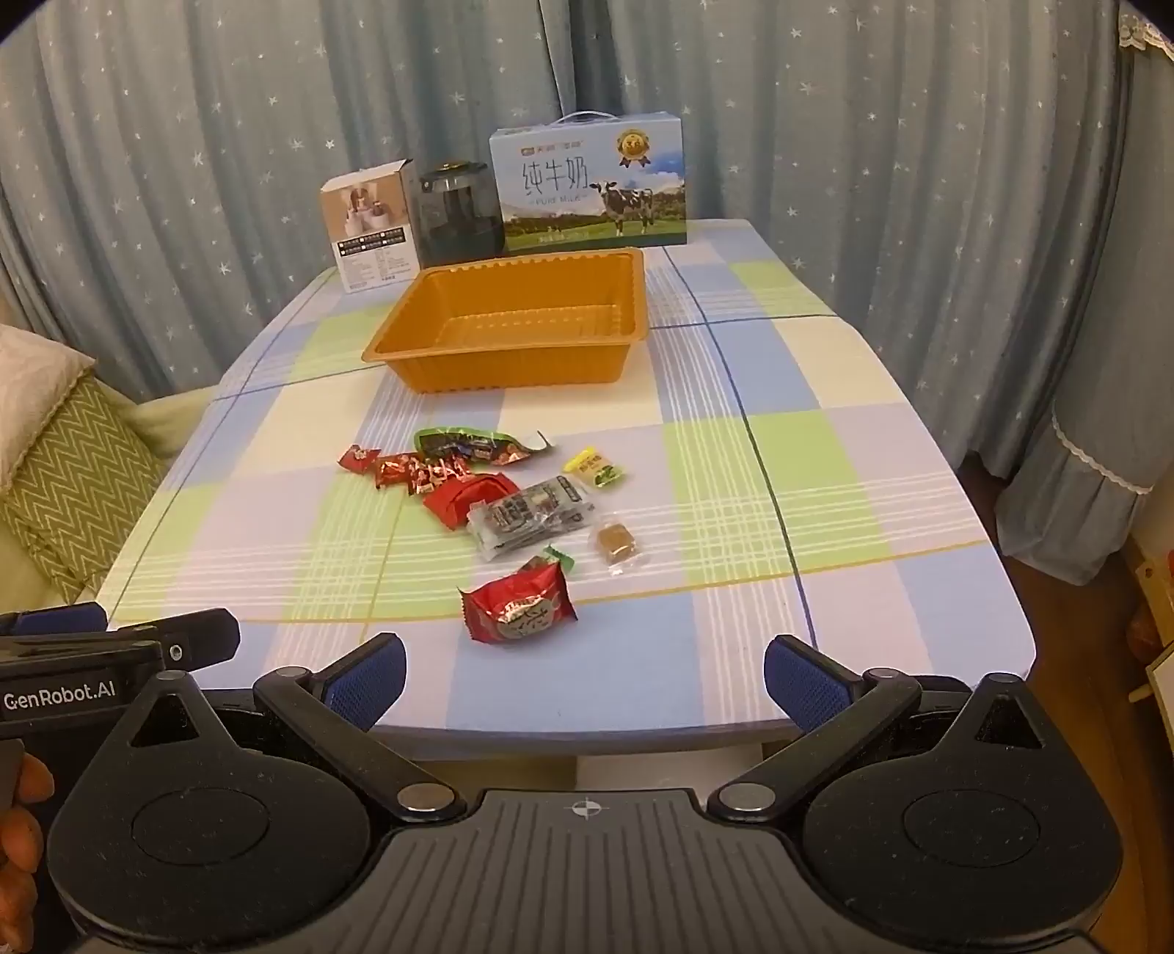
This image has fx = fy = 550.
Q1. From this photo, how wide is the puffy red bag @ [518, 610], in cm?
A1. 3.7 centimetres

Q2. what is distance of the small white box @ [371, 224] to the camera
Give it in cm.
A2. 71.2 centimetres

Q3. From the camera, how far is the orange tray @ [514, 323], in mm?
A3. 620 millimetres

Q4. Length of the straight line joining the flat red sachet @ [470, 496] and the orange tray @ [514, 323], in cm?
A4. 30.3 centimetres

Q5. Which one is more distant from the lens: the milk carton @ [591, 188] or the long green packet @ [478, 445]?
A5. the milk carton

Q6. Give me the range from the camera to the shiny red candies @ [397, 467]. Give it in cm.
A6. 44.2 centimetres

